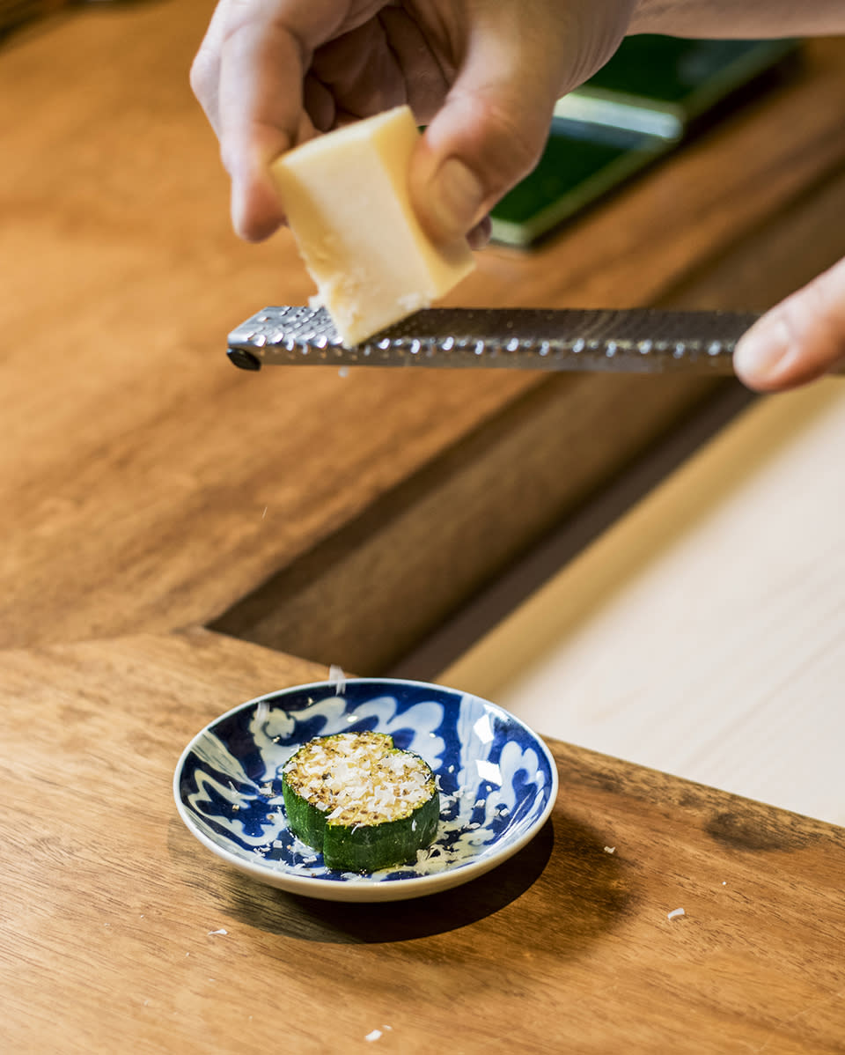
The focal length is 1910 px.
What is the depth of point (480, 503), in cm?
80.1
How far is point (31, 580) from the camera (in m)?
0.708
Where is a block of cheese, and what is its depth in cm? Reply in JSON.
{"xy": [365, 225], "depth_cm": 55.0}
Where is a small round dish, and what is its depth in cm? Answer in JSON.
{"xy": [420, 723], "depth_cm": 59.2}
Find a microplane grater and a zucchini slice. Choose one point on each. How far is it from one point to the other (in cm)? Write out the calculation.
Microplane grater: pixel (503, 340), depth ≈ 56.6 cm
Zucchini slice: pixel (360, 800), depth ≈ 53.4 cm
Gap in the image plane ≈ 13.8 cm
Depth gap = 56.6 − 53.4 = 3.2 cm
Total distance = √(gap in the image plane² + depth gap²) = √(13.8² + 3.2²) = 14.2 cm
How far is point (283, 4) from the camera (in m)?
0.580
